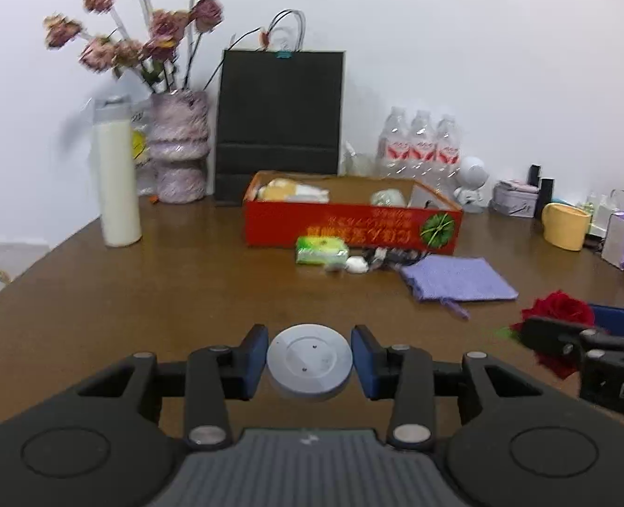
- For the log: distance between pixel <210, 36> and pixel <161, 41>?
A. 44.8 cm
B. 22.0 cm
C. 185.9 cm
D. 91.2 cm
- B. 22.0 cm
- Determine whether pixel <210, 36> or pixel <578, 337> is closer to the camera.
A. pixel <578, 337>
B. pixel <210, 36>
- A. pixel <578, 337>
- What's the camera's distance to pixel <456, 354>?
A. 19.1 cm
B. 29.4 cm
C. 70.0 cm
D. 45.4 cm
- B. 29.4 cm
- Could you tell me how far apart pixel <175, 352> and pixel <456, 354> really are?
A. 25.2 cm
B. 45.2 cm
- A. 25.2 cm
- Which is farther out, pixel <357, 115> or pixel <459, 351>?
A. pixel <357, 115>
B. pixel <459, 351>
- A. pixel <357, 115>
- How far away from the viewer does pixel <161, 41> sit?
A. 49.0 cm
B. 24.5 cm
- A. 49.0 cm
